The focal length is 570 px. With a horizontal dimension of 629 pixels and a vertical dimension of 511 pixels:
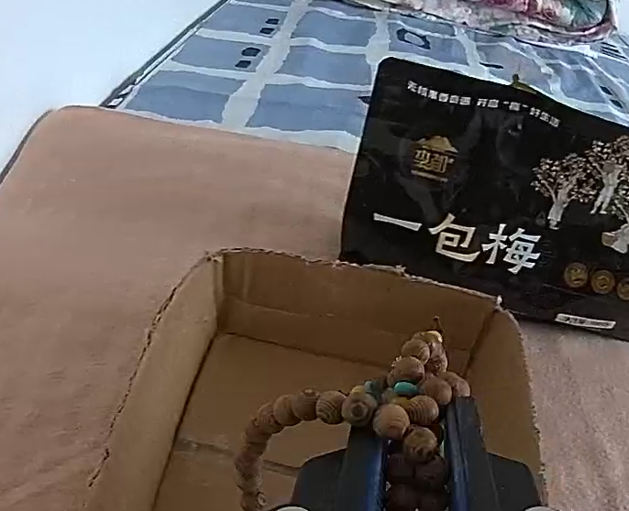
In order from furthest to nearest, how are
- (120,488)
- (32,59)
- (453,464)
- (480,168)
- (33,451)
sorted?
(32,59), (480,168), (33,451), (120,488), (453,464)

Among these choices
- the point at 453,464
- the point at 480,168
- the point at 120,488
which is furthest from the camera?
the point at 480,168

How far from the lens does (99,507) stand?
190 mm

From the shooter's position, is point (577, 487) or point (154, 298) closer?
point (577, 487)

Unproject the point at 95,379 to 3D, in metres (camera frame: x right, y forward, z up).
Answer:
(-0.125, 0.297, -0.068)

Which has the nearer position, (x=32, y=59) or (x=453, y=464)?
(x=453, y=464)

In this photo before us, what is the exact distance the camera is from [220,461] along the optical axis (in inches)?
10.43

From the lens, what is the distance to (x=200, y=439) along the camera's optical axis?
0.273 m

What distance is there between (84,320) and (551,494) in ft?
0.950

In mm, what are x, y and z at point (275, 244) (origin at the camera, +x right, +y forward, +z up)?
(-28, 407, 8)

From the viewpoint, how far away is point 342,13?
0.946m

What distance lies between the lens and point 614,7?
0.922m

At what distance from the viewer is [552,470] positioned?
0.280 meters

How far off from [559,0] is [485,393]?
0.965 m

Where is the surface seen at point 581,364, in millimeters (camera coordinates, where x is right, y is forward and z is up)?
(179, 347, -74)

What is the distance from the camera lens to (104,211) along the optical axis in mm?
407

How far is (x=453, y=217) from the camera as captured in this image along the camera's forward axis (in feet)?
1.131

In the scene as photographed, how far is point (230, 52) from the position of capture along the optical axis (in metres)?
0.739

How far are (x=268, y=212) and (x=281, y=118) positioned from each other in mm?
187

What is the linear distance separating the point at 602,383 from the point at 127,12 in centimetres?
62.3

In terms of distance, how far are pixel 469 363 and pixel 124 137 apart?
0.343 m

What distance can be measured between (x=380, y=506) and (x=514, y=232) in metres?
0.290

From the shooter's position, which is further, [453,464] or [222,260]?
[222,260]
